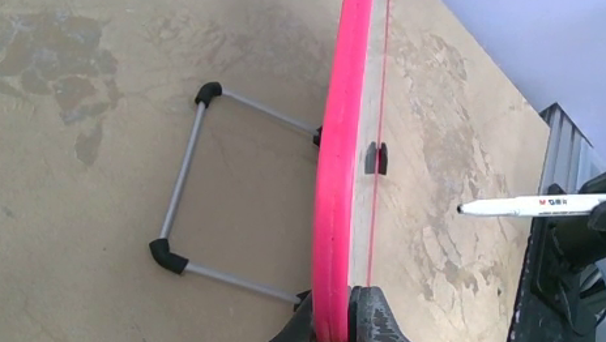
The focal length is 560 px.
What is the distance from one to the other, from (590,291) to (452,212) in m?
0.21

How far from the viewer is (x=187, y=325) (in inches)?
13.42

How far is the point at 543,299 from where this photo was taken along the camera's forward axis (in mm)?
566

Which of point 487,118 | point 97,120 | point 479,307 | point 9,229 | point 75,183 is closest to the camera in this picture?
point 9,229

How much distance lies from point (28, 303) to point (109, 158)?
102 mm

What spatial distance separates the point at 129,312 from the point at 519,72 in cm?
71.7

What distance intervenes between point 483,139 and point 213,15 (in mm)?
358

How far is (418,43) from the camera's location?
0.68m

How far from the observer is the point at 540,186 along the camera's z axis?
704 millimetres

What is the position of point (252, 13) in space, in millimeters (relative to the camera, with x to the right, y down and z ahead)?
(-42, -139, 520)

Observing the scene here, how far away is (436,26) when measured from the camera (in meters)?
0.74

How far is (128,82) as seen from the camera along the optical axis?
0.40 meters

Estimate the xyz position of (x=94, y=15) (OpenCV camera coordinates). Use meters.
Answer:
(-0.141, -0.107, 0.416)

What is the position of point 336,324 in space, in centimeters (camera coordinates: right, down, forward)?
(0.7, 3.0, 10.7)

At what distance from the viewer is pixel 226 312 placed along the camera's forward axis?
0.36 m

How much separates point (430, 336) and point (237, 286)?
0.596 ft

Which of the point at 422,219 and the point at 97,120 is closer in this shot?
the point at 97,120

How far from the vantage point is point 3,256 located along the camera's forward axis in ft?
1.00

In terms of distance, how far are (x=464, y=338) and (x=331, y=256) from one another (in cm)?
43.0

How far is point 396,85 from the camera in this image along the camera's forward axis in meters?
0.61

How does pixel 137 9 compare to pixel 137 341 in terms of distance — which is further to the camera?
pixel 137 9

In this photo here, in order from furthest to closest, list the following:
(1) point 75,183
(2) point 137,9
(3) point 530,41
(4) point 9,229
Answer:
(3) point 530,41 > (2) point 137,9 > (1) point 75,183 > (4) point 9,229
